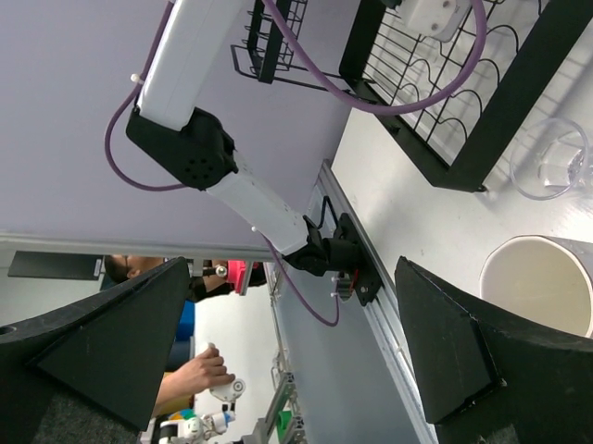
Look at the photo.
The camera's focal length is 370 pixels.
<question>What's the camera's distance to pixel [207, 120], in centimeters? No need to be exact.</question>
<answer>around 47 centimeters</answer>
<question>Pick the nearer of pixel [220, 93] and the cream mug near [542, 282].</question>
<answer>the cream mug near [542, 282]</answer>
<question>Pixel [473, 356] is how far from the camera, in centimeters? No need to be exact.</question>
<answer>around 8 centimeters</answer>
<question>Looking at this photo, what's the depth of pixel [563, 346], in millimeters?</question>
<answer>around 62 millimeters</answer>
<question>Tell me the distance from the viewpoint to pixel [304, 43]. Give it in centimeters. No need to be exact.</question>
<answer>around 73 centimeters</answer>
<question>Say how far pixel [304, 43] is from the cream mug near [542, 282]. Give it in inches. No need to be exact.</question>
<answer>around 25 inches</answer>
